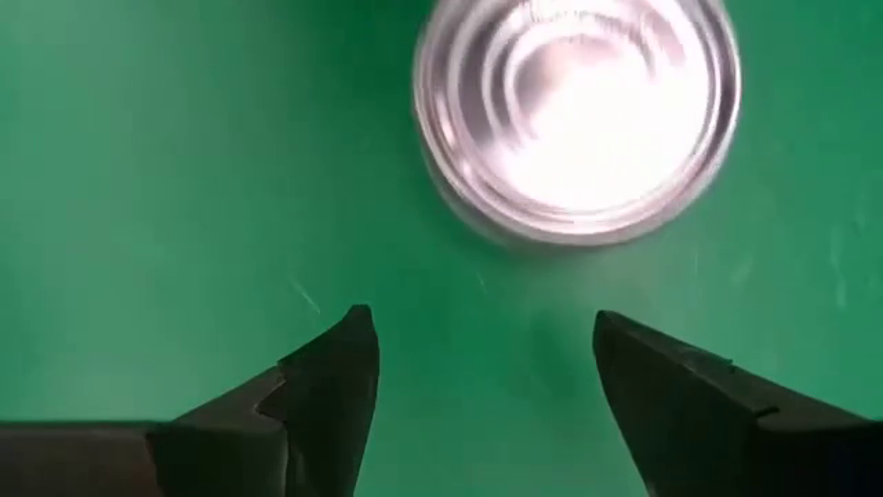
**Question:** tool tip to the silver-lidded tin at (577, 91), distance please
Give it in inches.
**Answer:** roughly 3in

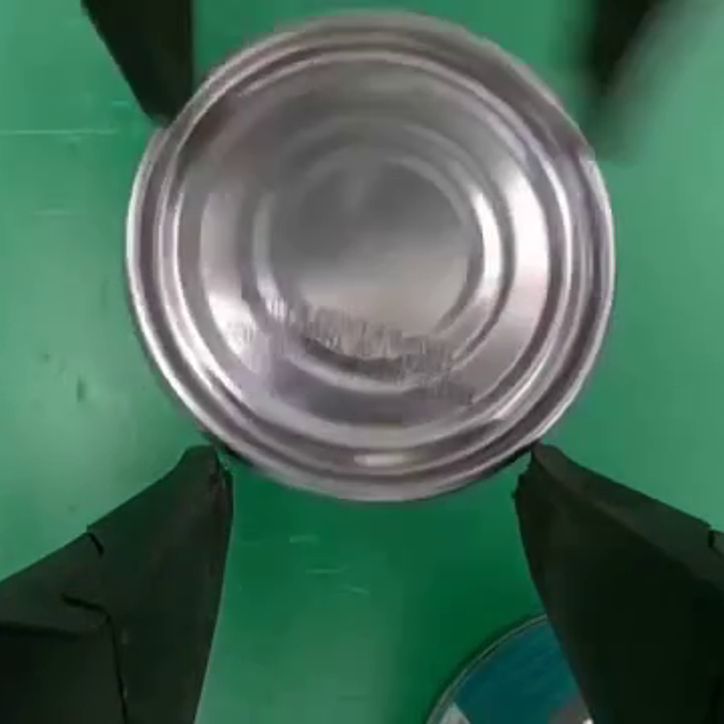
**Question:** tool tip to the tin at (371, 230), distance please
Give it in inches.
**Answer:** roughly 2in

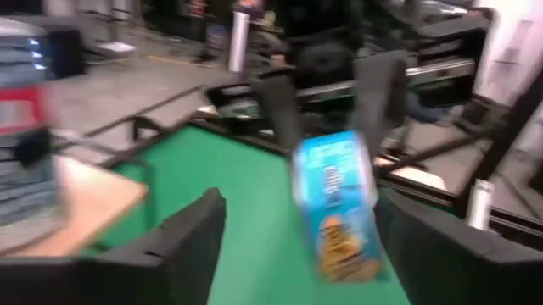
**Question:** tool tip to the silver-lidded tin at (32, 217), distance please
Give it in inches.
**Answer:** roughly 9in

